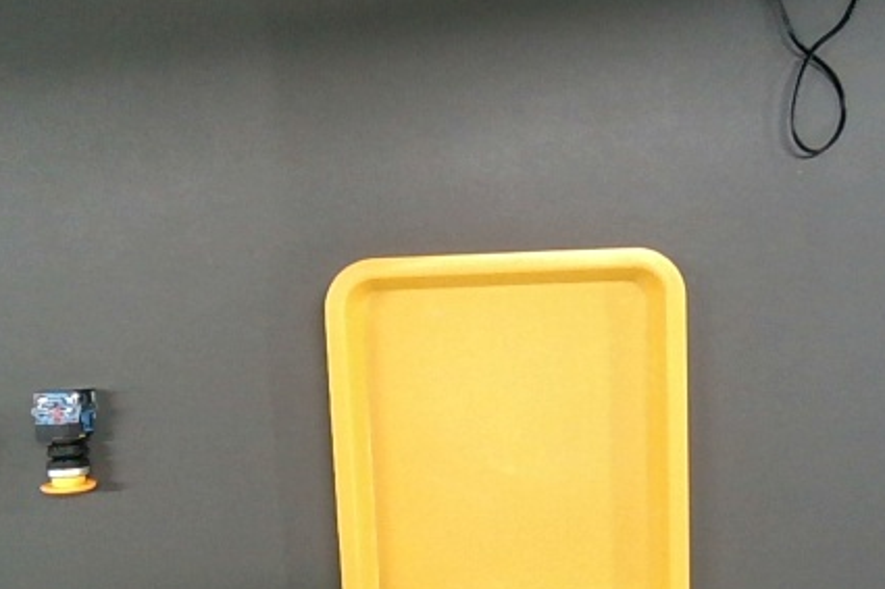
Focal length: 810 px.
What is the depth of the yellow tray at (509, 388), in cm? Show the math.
Physical span ≈ 26.4 cm
Edges: (337, 478), (686, 462)
Span in the image = √((686 - 337)² + (478 - 462)²) = 349 px
Distance = focal length × physical span / span in the image = 810 × 26.4 / 349 = 61.3 cm
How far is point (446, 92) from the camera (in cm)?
60.2
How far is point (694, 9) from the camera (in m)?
0.59
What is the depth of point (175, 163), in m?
0.61
